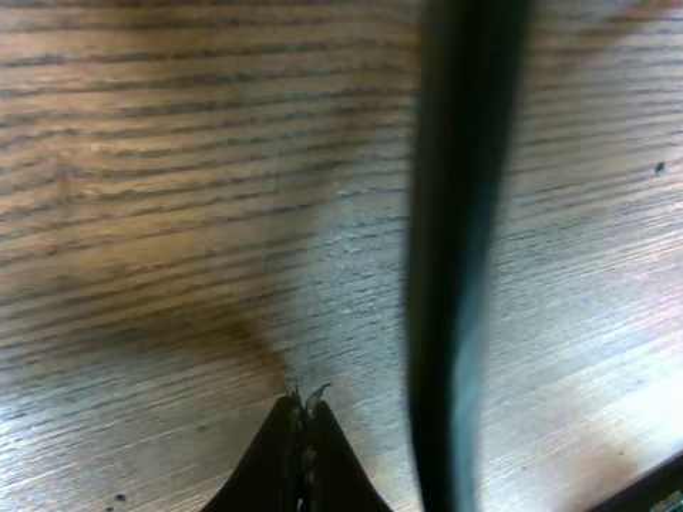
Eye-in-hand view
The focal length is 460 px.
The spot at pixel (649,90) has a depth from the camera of 10 cm.
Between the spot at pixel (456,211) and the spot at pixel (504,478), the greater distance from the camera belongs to the spot at pixel (504,478).
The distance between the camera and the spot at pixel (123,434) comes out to 8 cm.
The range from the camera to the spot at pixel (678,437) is 39 cm.
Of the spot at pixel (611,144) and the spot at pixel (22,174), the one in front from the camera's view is the spot at pixel (22,174).
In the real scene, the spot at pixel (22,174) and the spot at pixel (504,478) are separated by 24 cm, point to point.
